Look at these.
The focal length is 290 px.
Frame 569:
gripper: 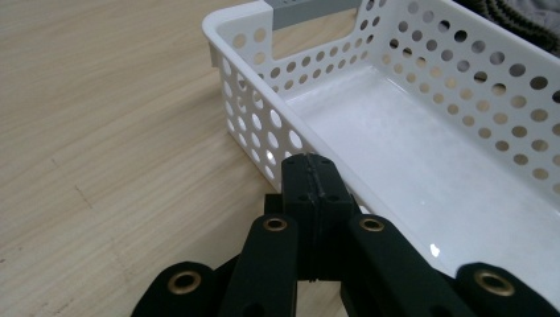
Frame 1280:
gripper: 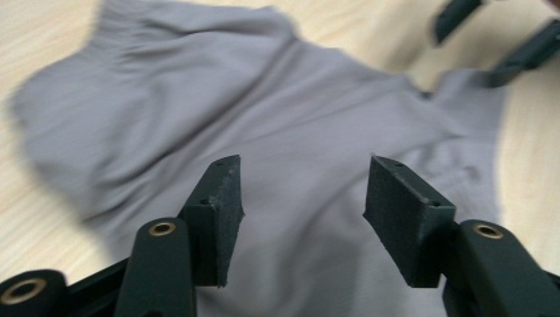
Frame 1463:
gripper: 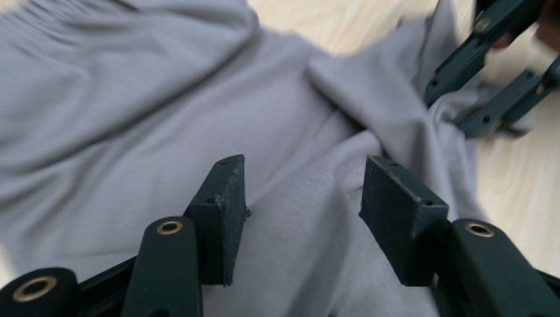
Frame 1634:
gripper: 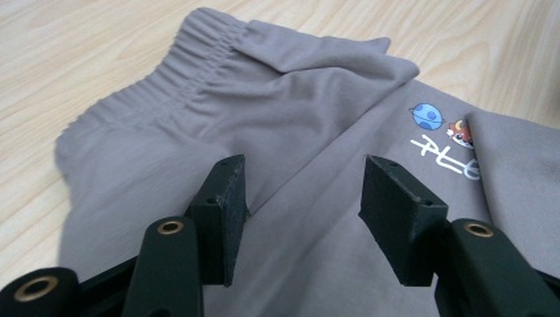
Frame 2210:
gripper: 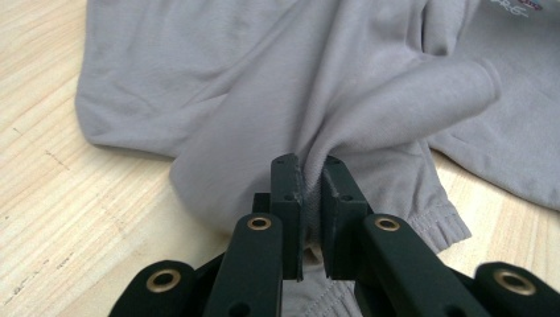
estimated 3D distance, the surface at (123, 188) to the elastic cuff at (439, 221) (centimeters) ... 17.0
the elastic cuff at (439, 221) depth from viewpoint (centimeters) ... 15.2
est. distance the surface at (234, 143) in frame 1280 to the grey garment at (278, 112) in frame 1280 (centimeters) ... 4.0
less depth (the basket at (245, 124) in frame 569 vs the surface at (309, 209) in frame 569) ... surface at (309, 209) in frame 569
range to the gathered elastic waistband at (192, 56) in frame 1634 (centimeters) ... 15.1
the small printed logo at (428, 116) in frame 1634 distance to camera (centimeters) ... 17.8
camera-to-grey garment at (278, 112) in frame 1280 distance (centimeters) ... 20.4
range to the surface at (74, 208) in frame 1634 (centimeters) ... 9.0
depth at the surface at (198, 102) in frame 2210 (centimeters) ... 17.6
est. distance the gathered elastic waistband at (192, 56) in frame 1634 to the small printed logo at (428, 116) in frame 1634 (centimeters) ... 14.5
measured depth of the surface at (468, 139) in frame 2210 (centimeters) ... 18.4
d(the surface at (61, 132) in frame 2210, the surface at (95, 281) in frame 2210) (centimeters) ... 8.9
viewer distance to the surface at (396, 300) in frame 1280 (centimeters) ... 13.5
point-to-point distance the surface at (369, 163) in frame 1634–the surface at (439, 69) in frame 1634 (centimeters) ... 14.6
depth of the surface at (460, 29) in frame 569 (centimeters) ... 19.7
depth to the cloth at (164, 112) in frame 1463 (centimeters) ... 17.2
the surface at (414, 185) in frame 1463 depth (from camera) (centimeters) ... 7.8
